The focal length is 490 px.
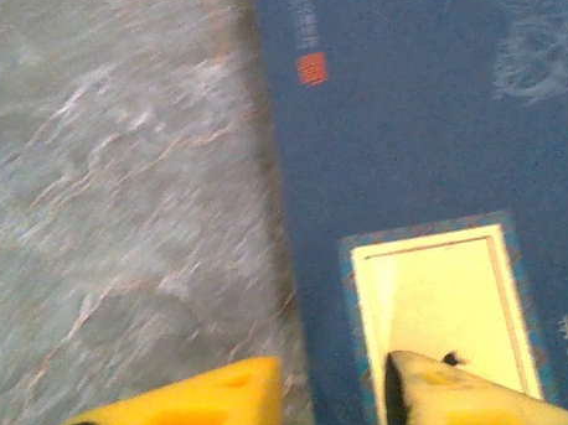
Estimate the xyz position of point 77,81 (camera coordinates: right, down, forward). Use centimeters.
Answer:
(-4.5, -2.9, 10.8)

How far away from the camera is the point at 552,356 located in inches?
3.56

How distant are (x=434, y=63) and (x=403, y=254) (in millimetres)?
46

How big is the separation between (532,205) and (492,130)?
0.02 metres

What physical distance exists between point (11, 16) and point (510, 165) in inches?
4.46

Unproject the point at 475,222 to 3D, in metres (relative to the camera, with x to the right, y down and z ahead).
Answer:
(0.041, 0.002, 0.101)

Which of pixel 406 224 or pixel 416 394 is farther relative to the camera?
pixel 406 224

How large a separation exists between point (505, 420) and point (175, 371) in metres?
0.06

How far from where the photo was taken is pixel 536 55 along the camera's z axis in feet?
0.35

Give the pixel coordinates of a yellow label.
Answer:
(452, 294)

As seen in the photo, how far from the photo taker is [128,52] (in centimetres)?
11.2

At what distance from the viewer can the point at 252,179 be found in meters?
0.11

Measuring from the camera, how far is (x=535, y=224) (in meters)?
0.10

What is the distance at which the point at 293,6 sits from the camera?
115 mm

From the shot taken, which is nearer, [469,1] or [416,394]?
[416,394]

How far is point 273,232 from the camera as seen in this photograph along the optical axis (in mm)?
110

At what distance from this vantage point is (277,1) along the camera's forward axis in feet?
0.38
